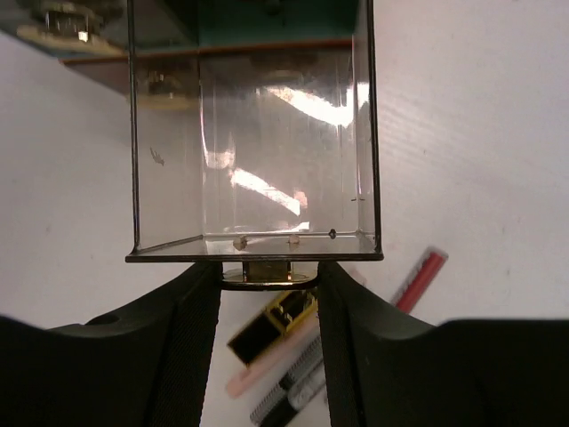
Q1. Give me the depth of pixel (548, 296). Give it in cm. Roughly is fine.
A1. 23

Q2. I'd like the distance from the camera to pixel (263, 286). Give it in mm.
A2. 127

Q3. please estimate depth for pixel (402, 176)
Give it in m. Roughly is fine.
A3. 0.24

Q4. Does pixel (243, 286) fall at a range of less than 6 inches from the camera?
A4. Yes.

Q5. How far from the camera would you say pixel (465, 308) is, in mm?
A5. 234

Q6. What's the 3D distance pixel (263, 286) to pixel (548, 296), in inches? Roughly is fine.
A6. 8

